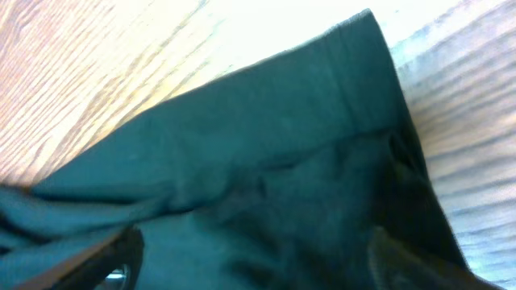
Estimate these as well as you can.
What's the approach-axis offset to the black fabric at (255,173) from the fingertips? 4.8 cm
